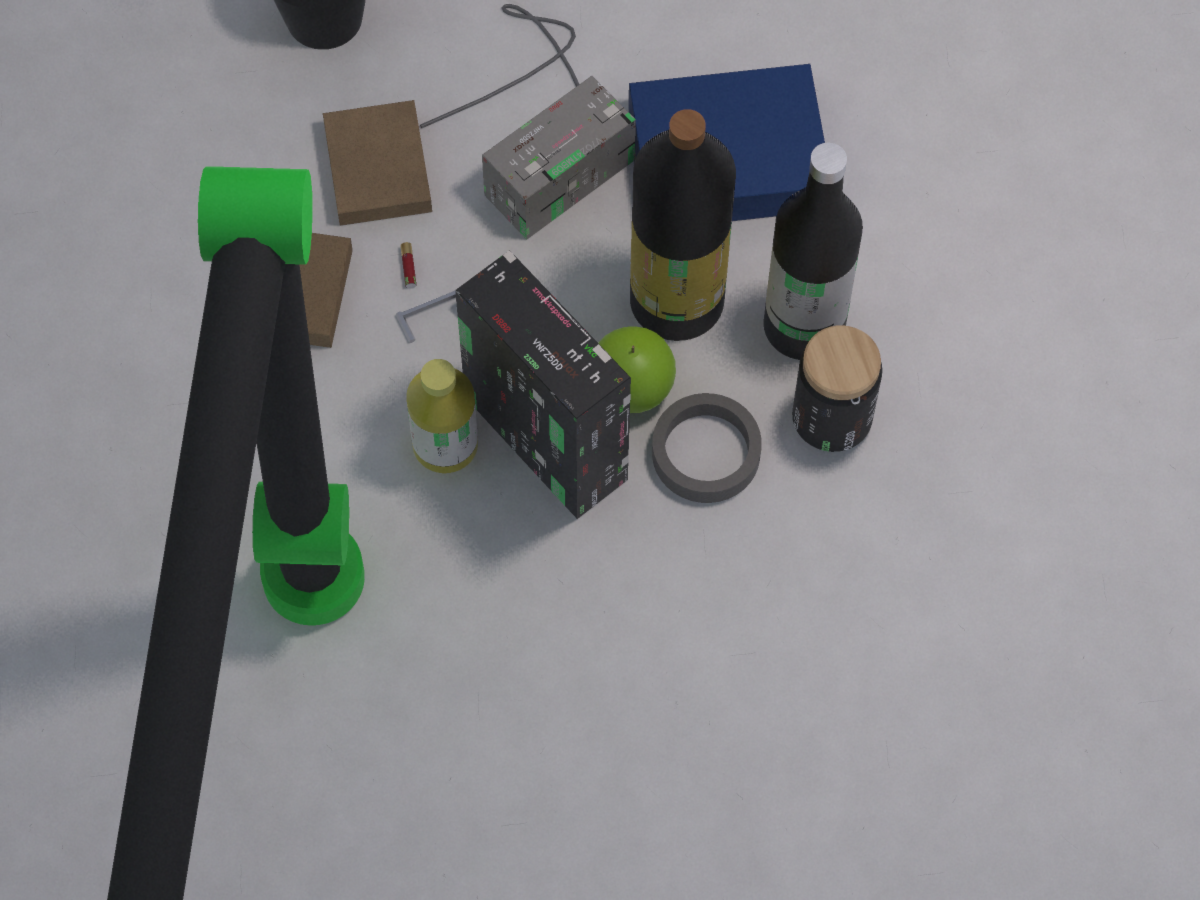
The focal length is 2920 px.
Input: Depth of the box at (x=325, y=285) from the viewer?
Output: About 2.68 m
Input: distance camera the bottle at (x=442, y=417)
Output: About 2.53 m
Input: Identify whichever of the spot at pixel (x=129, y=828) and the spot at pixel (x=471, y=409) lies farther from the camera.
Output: The spot at pixel (x=471, y=409)
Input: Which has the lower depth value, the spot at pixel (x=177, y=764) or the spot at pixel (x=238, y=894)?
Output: The spot at pixel (x=177, y=764)
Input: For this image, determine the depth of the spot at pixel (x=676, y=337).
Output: About 2.68 m
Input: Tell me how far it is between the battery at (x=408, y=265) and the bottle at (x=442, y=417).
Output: About 0.23 m
